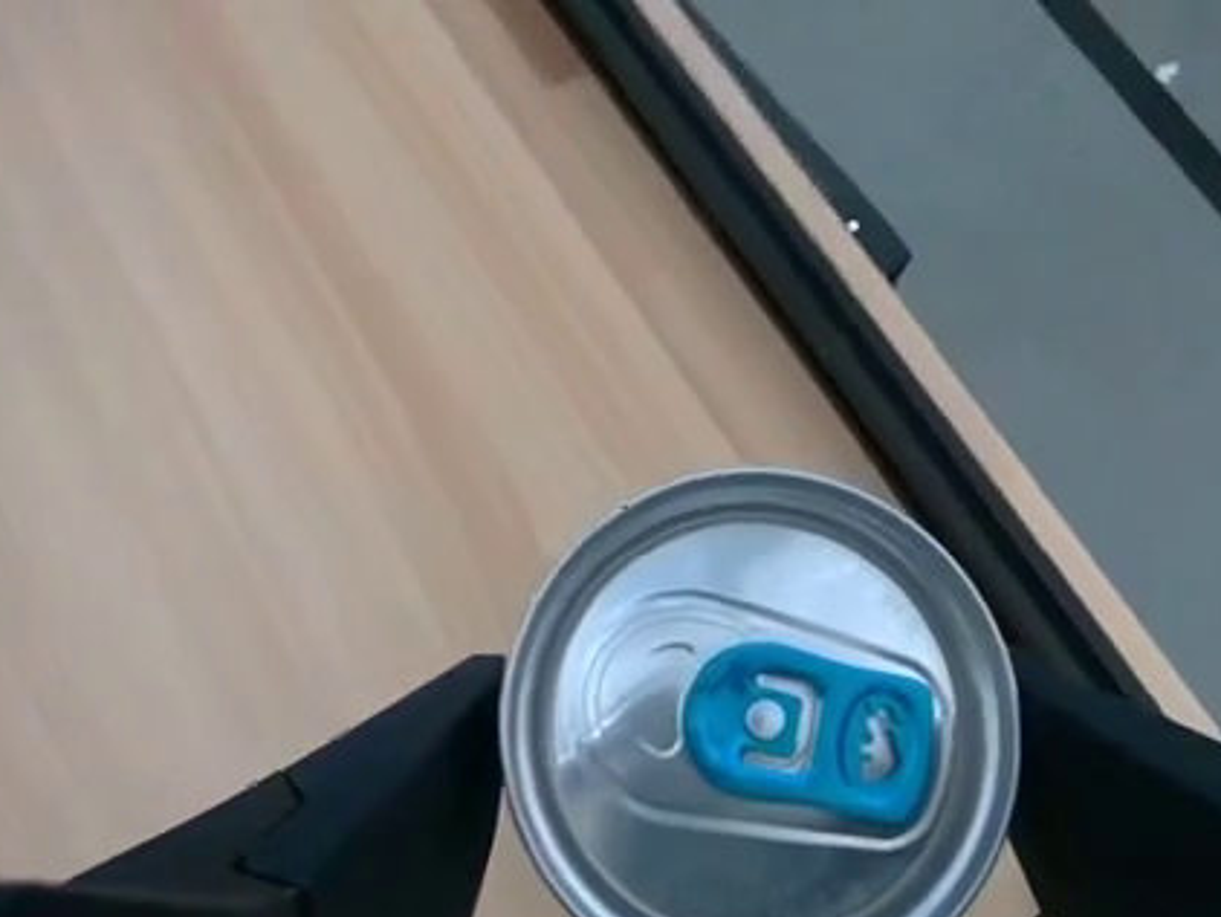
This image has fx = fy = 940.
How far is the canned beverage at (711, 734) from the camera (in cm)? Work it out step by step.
Physical size ~ 5.1 cm
Endpoints: (501, 734), (1017, 734)
Apparent size = 1017 - 501 = 516 px
Distance = focal length * physical size / apparent size = 940 * 5.1 / 516 = 9.3 cm
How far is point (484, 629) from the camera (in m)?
0.225
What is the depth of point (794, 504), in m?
0.099
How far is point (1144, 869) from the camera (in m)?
0.076
